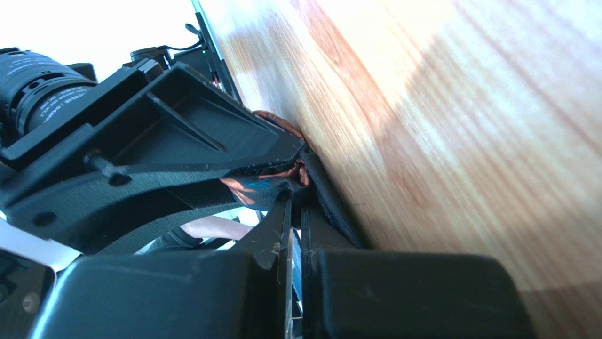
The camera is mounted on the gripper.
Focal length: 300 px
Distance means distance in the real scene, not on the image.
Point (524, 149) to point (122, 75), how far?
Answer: Approximately 172 millimetres.
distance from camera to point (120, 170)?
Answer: Approximately 130 millimetres.
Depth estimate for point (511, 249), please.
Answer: Approximately 46 millimetres.
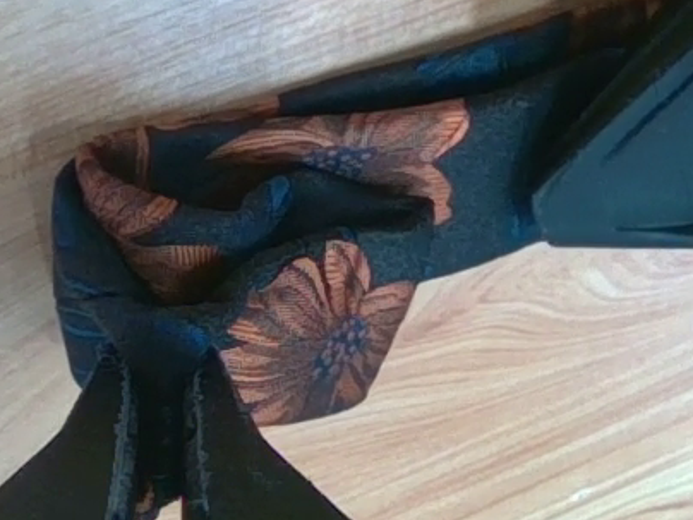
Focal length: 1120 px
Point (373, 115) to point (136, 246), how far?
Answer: Approximately 40 millimetres.
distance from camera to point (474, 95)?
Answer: Approximately 169 millimetres.
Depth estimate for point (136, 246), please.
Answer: Approximately 143 millimetres.
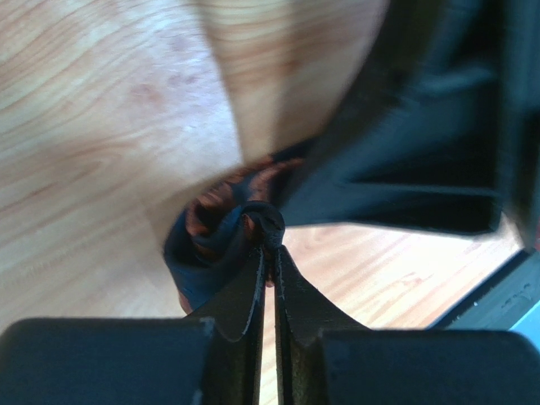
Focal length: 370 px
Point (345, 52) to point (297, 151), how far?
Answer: Approximately 45 millimetres.
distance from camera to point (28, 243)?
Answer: Approximately 117 millimetres.
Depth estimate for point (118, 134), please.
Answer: Approximately 117 millimetres.
